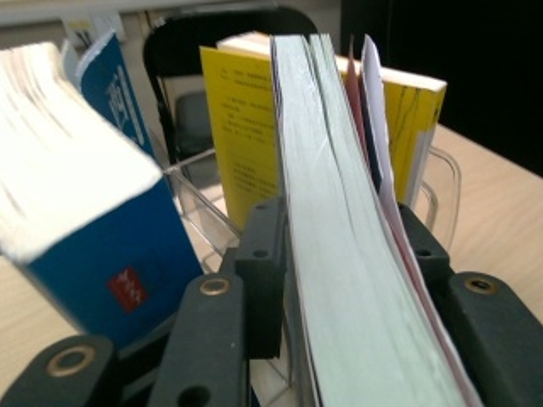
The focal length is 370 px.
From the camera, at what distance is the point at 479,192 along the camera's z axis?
452mm

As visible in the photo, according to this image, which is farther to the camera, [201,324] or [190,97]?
[190,97]

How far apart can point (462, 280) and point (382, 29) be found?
1532 millimetres

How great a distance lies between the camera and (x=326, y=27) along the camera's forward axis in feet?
4.97

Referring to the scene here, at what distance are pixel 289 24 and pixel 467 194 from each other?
0.63 meters

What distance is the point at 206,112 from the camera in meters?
1.22

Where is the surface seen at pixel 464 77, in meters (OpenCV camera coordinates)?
(0.621, -0.408, 1.148)

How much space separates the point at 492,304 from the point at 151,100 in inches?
59.66

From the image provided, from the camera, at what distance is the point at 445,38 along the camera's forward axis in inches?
46.65

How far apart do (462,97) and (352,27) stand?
0.49 metres

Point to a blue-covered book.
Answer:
(100, 246)

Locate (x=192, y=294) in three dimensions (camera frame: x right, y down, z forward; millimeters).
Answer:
(-15, 17, 71)

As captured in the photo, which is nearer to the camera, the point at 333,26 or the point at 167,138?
the point at 167,138

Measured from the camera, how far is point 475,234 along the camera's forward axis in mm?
396

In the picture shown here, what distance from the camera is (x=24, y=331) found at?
33.6 centimetres

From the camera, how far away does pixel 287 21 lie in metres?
0.87

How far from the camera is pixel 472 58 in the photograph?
110.0cm

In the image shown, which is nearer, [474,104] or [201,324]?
[201,324]
